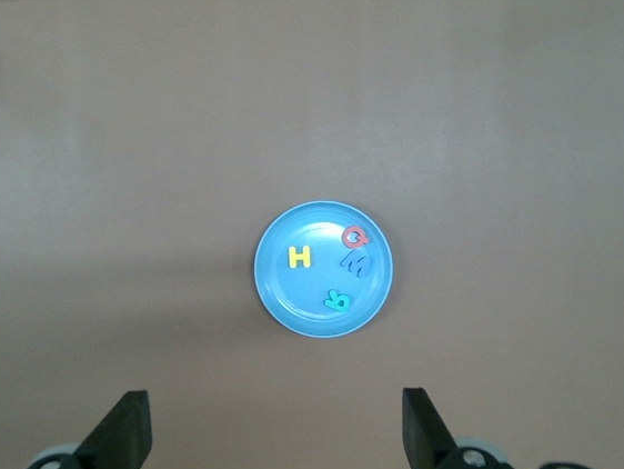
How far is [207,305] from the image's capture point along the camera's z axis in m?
0.64

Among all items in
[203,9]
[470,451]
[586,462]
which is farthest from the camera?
[586,462]

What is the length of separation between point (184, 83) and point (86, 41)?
157mm

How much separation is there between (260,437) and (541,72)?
2.231ft

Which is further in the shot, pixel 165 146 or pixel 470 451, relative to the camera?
pixel 165 146

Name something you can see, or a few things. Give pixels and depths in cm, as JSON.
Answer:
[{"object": "blue plate", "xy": [281, 295], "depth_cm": 63.4}]

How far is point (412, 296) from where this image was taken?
0.64 m

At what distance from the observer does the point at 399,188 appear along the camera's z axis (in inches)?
24.72

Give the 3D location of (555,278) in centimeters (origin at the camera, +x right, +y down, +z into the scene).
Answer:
(36.0, 6.5, 63.4)

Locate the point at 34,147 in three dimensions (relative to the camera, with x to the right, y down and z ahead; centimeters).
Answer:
(-41.2, -13.0, 62.9)

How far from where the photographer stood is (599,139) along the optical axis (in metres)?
0.62

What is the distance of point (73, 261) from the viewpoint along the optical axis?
0.64 m

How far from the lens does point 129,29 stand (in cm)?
61.5

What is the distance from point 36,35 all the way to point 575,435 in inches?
39.44

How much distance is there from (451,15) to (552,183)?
0.925 ft

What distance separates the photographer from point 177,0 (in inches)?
24.10

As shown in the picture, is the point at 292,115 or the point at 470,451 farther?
the point at 292,115

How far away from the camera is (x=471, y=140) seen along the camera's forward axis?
24.48 inches
